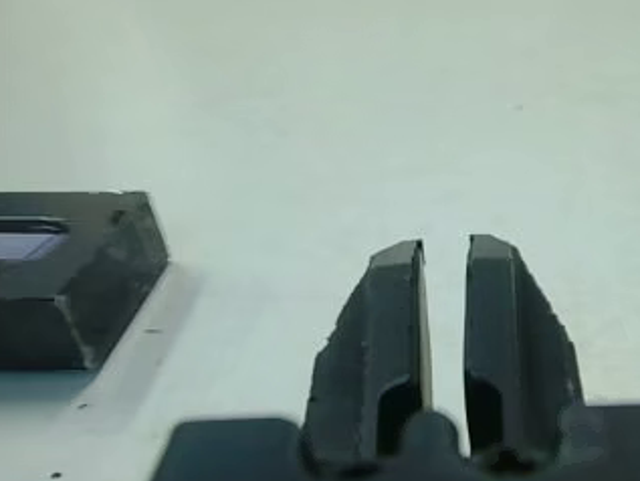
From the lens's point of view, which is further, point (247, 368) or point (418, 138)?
point (418, 138)

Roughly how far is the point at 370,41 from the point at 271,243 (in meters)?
0.22

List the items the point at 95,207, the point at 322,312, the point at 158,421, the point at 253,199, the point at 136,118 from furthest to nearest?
the point at 136,118 → the point at 253,199 → the point at 95,207 → the point at 322,312 → the point at 158,421

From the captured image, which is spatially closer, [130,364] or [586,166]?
[130,364]

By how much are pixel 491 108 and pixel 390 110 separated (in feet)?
0.16

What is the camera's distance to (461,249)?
0.19 metres

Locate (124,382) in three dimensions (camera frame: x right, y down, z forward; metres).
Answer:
(-0.051, 0.038, 0.172)

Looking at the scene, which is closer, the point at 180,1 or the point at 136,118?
the point at 136,118

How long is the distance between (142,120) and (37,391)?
184mm

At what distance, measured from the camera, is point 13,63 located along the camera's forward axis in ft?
1.47

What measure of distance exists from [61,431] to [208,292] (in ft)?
0.19

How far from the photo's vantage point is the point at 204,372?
0.17 meters

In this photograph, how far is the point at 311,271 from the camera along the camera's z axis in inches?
7.82

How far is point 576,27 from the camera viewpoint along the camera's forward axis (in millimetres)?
361

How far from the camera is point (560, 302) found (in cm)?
16.4

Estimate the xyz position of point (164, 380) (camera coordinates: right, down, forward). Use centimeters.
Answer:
(-4.0, 3.8, 17.0)

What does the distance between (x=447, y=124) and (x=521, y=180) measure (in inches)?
2.47

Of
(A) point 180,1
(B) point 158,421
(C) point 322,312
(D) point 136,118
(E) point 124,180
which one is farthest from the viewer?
(A) point 180,1

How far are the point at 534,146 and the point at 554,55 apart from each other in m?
0.11

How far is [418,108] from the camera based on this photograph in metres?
0.29

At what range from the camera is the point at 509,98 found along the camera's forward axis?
0.29 m

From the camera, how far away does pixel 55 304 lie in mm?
170

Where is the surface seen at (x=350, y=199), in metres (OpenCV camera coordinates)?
(0.012, -0.016, 0.234)
